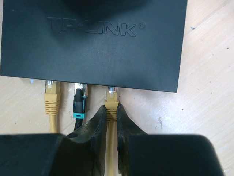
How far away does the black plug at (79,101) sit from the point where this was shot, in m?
0.134
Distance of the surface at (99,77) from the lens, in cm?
12.1
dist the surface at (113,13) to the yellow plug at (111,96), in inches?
2.8
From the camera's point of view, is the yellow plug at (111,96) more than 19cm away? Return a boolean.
False
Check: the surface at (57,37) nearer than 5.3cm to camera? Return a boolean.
False
